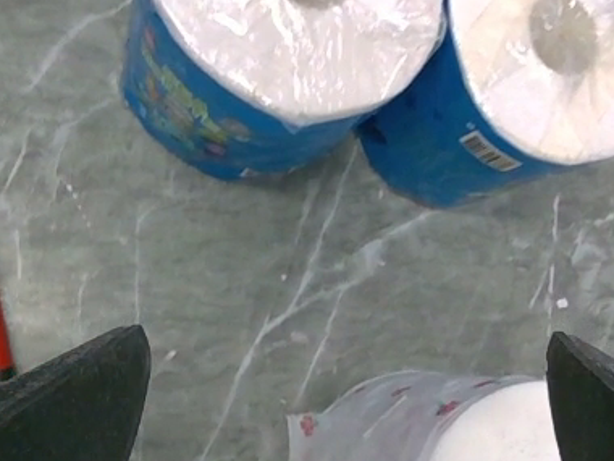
Q: Guess how far the point at (x=464, y=359) is from the lens.
A: Roughly 0.358 m.
Q: Which is nearer in depth, the point at (x=320, y=358) or the point at (x=448, y=432)?
A: The point at (x=448, y=432).
Q: Depth of the counter at pixel (x=175, y=291) from the viewer?
A: Roughly 0.316 m.
Q: Quick one: the point at (x=5, y=361) or the point at (x=270, y=76), which is farther out from the camera?
A: The point at (x=5, y=361).
Q: Distance of the point at (x=126, y=358) from the lens?
A: Roughly 0.140 m.
